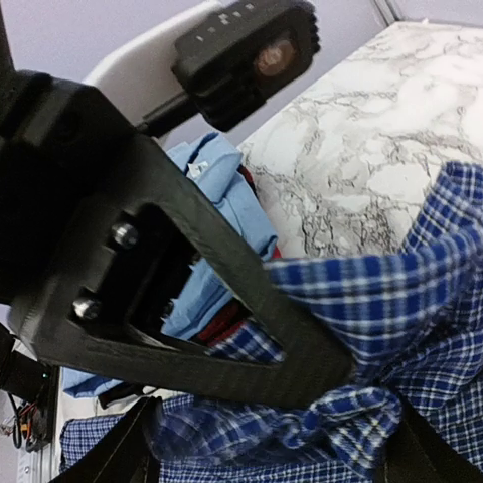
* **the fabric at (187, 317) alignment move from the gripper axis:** Left 5.0 centimetres and down 7.3 centimetres.
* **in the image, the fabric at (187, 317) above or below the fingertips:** Above.
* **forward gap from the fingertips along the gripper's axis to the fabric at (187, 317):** 13.7 centimetres.
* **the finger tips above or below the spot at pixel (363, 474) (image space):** Above.
